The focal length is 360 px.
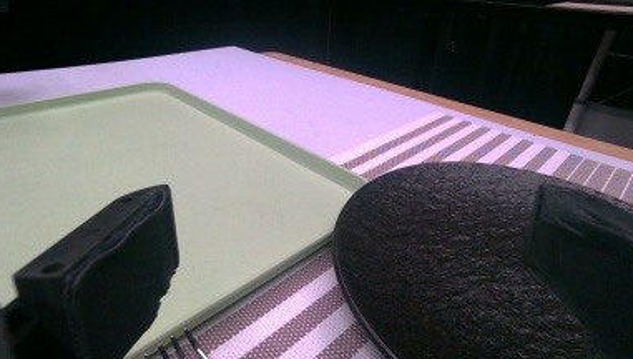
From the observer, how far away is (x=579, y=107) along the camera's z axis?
56.81 inches

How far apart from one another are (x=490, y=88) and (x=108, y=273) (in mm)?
1851

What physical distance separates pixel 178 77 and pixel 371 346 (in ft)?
1.69

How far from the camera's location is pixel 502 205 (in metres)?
0.25

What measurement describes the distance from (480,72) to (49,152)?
172.0 cm

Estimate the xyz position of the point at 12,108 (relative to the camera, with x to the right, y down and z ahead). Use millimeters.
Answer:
(-329, -76, 386)

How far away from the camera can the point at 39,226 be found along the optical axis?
231 millimetres

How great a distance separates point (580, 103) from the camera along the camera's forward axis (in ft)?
4.72

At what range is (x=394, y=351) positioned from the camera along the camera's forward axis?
14.3 centimetres

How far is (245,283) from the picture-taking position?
18.2cm

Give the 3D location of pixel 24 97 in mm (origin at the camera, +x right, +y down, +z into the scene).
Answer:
(-373, -105, 455)

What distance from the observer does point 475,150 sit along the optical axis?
35.6cm

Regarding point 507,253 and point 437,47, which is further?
point 437,47

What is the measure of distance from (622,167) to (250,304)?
0.36 meters

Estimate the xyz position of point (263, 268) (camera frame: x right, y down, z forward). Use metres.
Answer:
(-0.030, 0.050, 0.205)

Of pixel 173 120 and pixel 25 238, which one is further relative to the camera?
pixel 173 120

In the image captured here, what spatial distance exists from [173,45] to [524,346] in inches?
37.57

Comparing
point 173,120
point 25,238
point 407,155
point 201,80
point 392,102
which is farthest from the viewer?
point 201,80

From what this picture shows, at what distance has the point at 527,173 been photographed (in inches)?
10.59

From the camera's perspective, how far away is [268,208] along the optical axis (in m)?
0.26

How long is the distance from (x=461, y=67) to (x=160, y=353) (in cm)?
178.9

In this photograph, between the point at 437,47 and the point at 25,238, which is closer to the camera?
the point at 25,238

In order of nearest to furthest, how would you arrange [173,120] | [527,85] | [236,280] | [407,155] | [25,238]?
[236,280], [25,238], [407,155], [173,120], [527,85]
